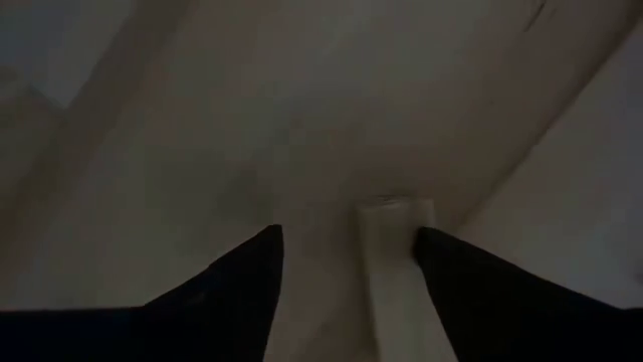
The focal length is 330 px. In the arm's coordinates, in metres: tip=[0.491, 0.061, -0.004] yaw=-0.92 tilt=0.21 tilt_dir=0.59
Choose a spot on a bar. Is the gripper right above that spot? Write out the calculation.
Bar: at (391, 272)
Spot straight below the gripper: (353, 238)
Offset right in the image ≈ 0.012 m
Offset up in the image ≈ -0.009 m
Image right, in the arm's axes = (cos(yaw), sin(yaw)) = (cos(-0.92), sin(-0.92)) = (0.606, -0.796)
Image up, in the arm's axes = (-sin(yaw), cos(yaw)) = (0.796, 0.606)
Move = offset right * image right + offset up * image up = 0.012 * (0.606, -0.796) + (-0.009) * (0.796, 0.606) = (0.000, -0.015) m
New position = tip + move = (0.491, 0.061) + (0.000, -0.015) = (0.491, 0.046) m
Length of the move = sqrt(0.000^2 + (-0.015)^2) = 0.015 m
Lined up (within 0.02 m)? 0.015 < 0.02, so yes
